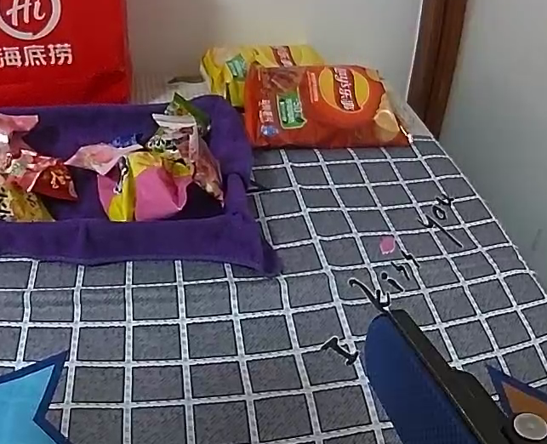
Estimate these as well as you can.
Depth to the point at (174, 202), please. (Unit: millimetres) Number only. 439
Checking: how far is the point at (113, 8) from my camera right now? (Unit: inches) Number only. 21.3
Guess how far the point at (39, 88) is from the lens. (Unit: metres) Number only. 0.585
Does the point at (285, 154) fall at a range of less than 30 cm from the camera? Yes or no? No.
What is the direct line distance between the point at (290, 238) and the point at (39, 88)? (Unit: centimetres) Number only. 36.4
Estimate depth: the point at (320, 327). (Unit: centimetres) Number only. 42.1
